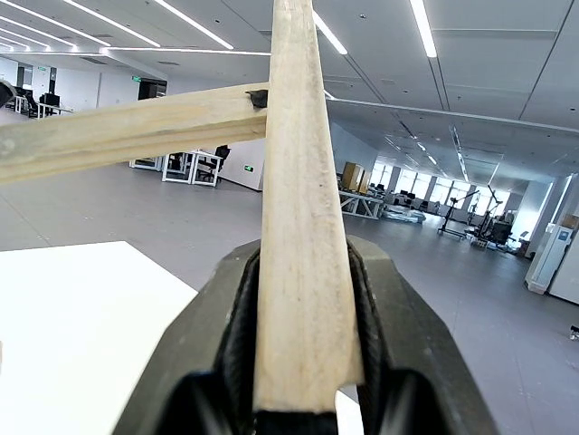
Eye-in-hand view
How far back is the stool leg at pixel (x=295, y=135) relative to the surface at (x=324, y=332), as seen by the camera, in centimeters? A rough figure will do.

Close to 3 centimeters.

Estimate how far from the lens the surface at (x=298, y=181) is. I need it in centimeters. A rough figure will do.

Around 8 centimeters.

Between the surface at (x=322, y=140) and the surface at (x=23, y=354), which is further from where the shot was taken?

Farther: the surface at (x=23, y=354)

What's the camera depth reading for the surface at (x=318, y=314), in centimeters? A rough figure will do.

That's 6 centimeters.

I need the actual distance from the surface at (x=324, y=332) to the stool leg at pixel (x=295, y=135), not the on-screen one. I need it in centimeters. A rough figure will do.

That's roughly 6 centimeters.

